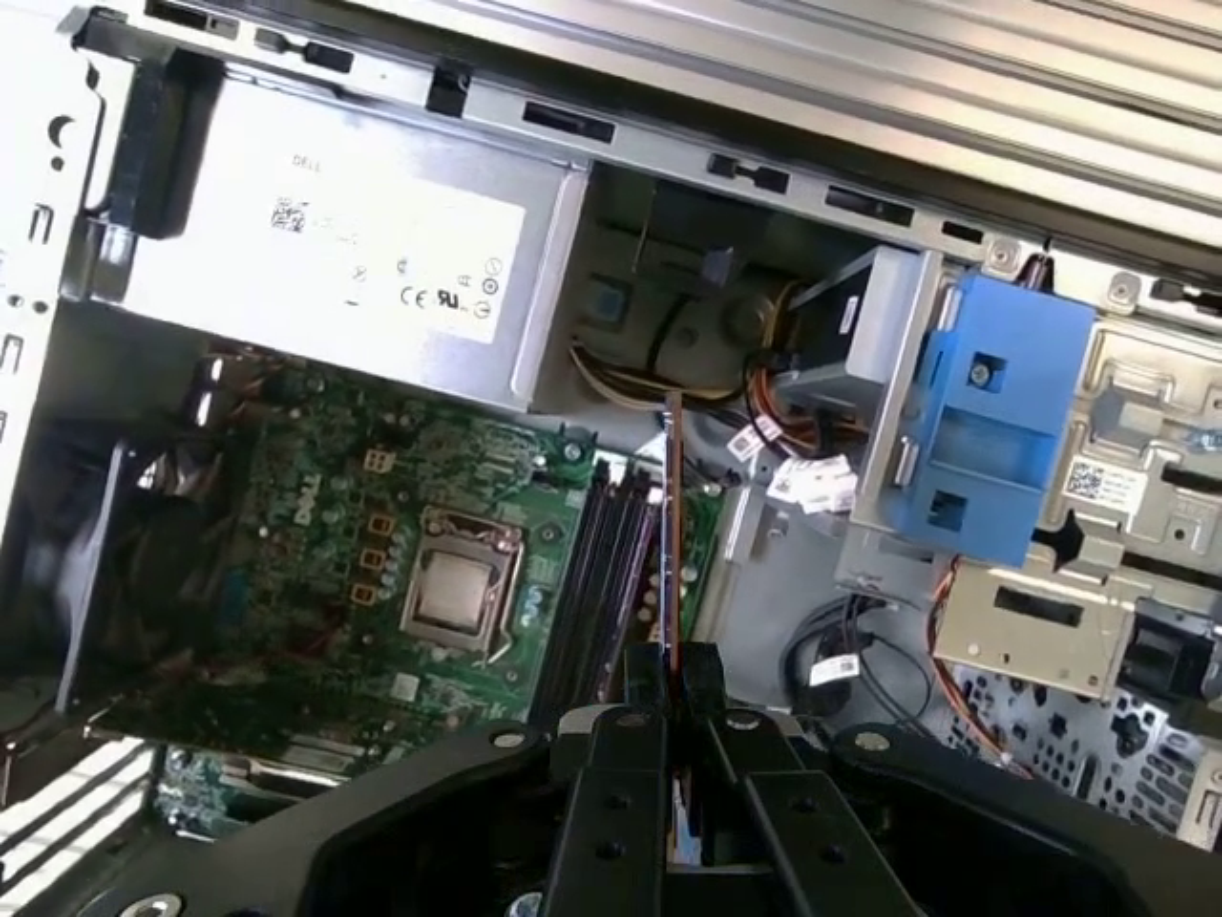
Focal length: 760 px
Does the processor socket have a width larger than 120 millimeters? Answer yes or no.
no
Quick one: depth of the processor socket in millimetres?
377 millimeters
